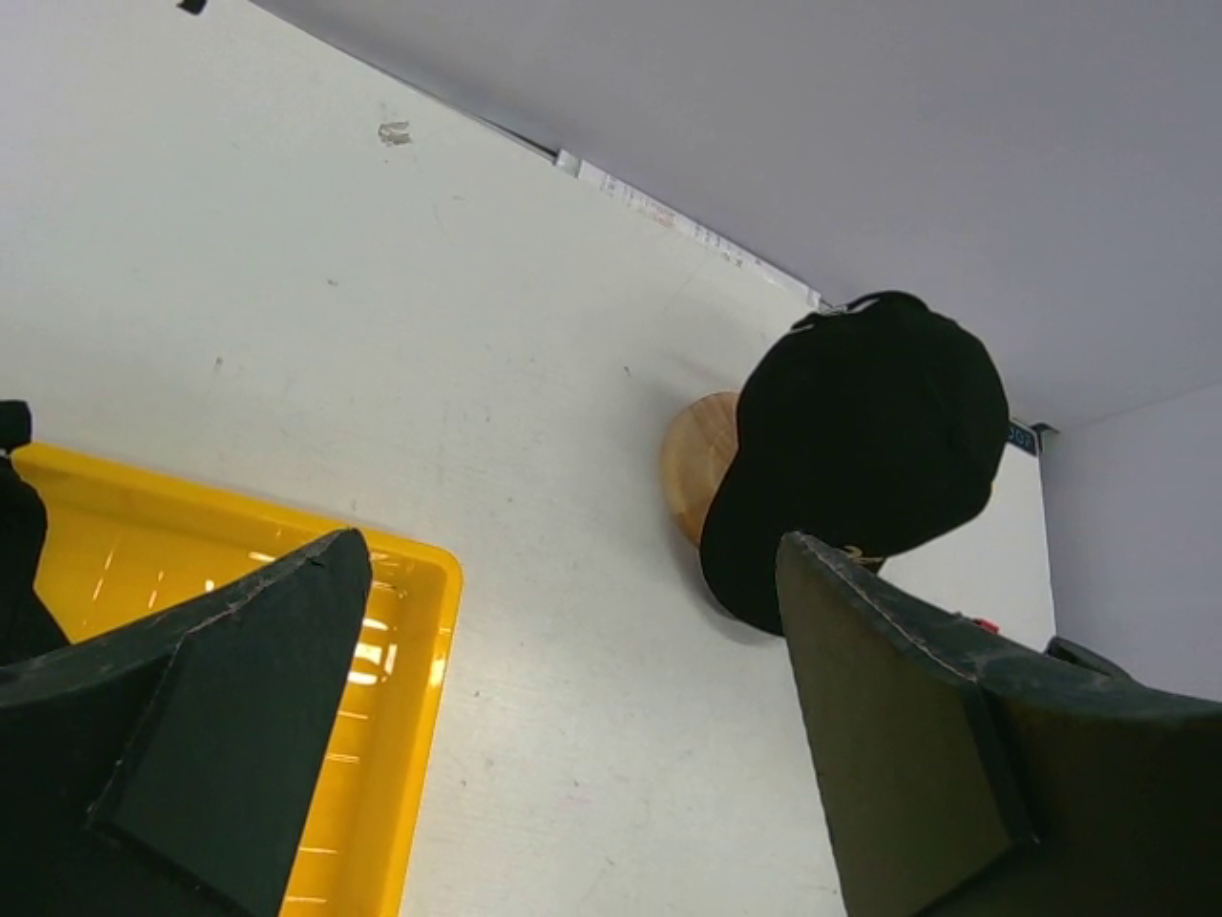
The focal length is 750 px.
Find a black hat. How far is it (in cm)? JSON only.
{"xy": [871, 411], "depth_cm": 45.7}
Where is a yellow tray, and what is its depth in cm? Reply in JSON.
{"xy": [138, 539], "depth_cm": 42.5}
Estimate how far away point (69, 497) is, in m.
0.400
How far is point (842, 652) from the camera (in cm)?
11.1
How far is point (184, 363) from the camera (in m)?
0.470
